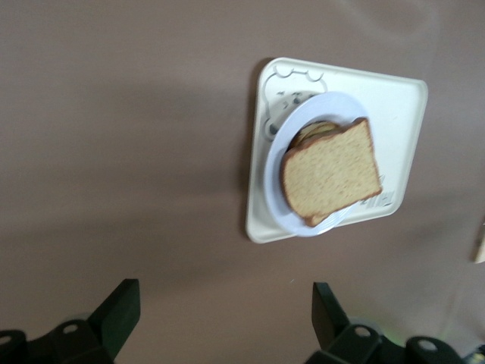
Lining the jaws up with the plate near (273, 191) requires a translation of 0.050 m to the right and 0.032 m up.
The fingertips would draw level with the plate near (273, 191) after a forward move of 0.248 m.
